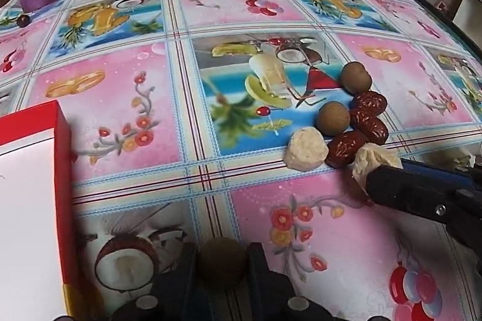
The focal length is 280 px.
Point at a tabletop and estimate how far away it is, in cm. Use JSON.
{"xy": [143, 139], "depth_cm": 16.2}
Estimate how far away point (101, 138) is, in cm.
16.2
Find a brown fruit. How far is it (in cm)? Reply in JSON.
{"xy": [222, 266], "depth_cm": 11.1}
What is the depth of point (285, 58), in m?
0.20
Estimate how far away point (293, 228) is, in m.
0.14
